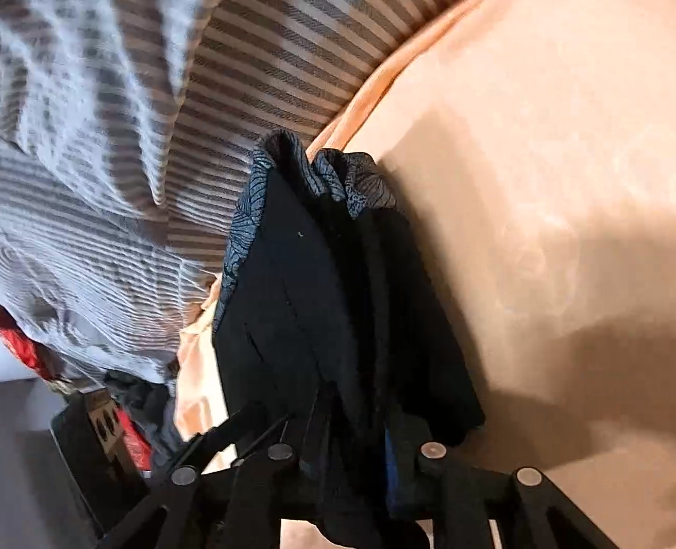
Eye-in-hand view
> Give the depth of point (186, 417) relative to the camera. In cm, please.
Around 48.9 centimetres.
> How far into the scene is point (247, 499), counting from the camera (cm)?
It's 5.3 centimetres away.
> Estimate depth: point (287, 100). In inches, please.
Its depth is about 7.9 inches.
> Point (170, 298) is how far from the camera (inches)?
I'd estimate 16.3 inches.
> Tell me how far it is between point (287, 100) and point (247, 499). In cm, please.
Somewhere around 22.8 centimetres.
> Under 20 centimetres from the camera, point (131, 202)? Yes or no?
No.
